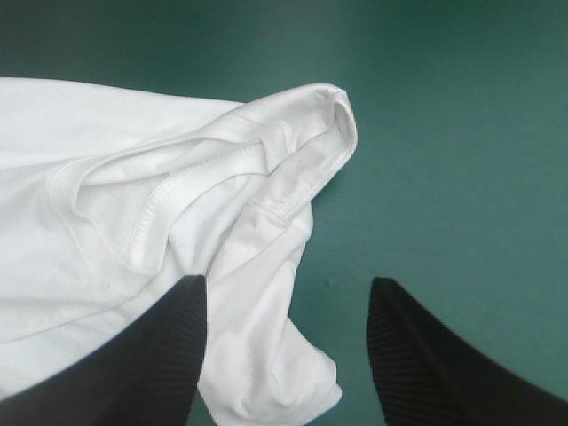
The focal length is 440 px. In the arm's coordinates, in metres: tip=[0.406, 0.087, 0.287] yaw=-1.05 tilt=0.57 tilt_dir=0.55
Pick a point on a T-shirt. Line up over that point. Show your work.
T-shirt: pixel (134, 205)
Spot straight below the gripper: (288, 294)
Error right in the picture ≈ -0.119 m
Error up in the picture ≈ 0.065 m
Picture right, in the arm's axes = (cos(yaw), sin(yaw)) = (cos(-1.05), sin(-1.05)) = (0.498, -0.867)
Picture up, in the arm's axes = (-sin(yaw), cos(yaw)) = (0.867, 0.498)
Move = error right × picture right + error up × picture up = -0.119 × (0.498, -0.867) + 0.065 × (0.867, 0.498) = (-0.003, 0.136) m
Goal = tip + move = (0.406, 0.087) + (-0.003, 0.136) = (0.403, 0.223) m
Length of the move = √((-0.003)² + 0.136²) = 0.136 m
Lined up before the move (within 0.02 m)? 0.136 ≥ 0.02, so no
